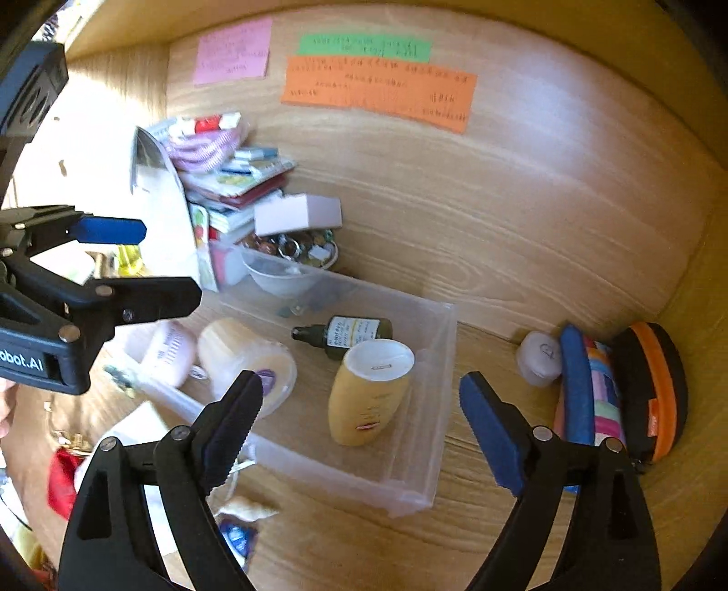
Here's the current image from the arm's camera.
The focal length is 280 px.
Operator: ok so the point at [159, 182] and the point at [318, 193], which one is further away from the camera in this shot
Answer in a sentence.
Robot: The point at [318, 193] is deeper.
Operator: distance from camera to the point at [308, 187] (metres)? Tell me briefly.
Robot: Somewhere near 0.319 meters.
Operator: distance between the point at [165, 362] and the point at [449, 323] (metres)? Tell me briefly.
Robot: Straight line: 0.224 meters.
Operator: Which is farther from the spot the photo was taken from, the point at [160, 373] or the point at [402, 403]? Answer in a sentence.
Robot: It's the point at [402, 403].
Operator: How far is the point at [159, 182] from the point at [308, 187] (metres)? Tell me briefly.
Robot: Roughly 0.181 meters.
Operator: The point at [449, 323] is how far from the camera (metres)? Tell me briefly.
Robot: Around 0.216 meters.
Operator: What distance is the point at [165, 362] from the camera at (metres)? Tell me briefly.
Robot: Depth: 0.173 meters.
